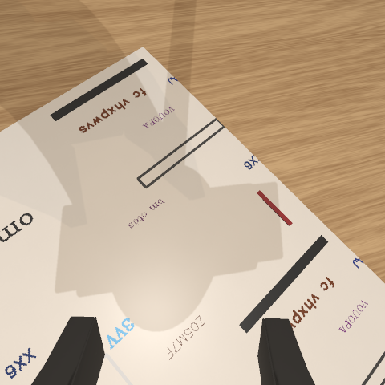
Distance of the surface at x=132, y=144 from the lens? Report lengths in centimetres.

About 21.6 cm.

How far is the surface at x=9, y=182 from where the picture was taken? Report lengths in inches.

It's about 7.8 in away.

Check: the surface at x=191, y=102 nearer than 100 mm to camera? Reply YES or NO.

NO

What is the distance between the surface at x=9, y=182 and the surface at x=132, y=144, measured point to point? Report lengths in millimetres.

75 mm or so.

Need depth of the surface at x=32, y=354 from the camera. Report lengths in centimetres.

16.9 cm, roughly.

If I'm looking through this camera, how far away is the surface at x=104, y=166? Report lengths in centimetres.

20.9 cm.

